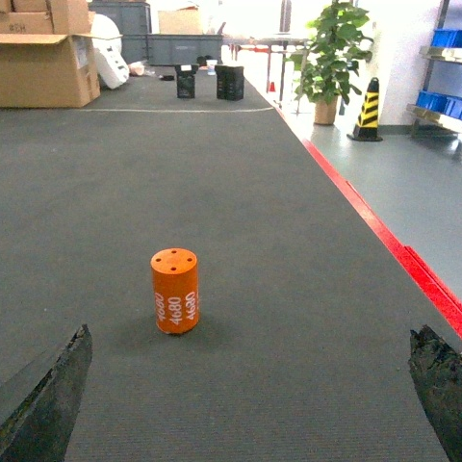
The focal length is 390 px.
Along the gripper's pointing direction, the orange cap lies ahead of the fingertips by 8.5in.
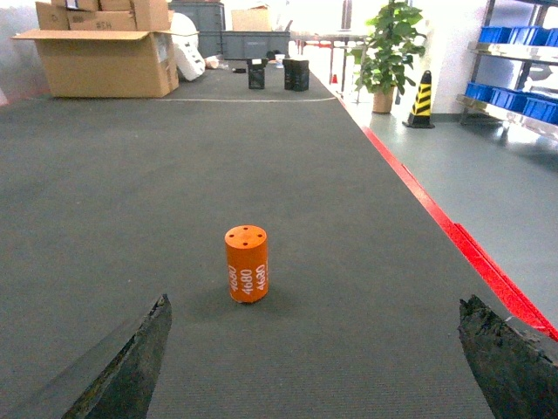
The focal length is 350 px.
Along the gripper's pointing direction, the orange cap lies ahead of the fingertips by 8.5in.
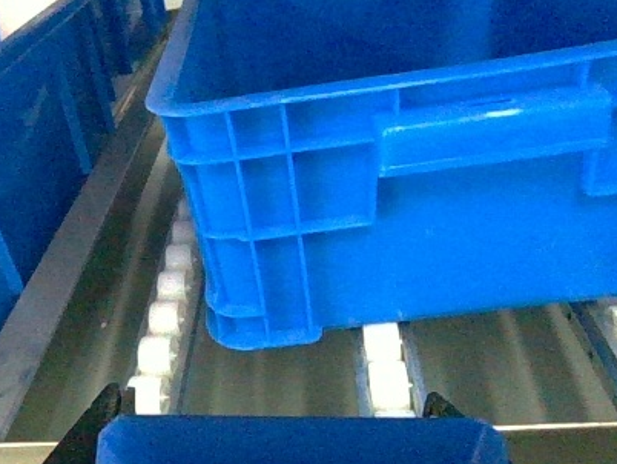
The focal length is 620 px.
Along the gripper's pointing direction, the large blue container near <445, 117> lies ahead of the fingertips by 7.8in.
